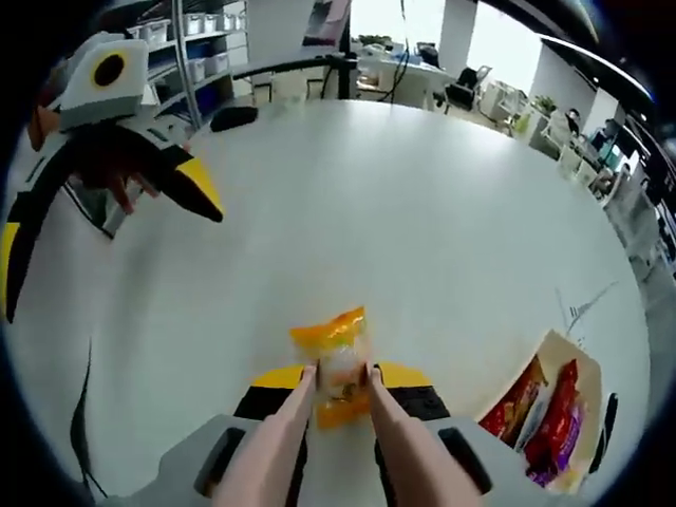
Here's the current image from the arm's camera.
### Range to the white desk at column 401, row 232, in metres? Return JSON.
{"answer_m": 0.196}

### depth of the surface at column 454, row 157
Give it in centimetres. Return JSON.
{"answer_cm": 28.6}

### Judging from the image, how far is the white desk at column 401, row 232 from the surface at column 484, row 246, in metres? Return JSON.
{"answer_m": 0.091}

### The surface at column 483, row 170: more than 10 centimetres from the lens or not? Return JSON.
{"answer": true}

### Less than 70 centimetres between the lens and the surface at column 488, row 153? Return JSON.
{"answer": true}

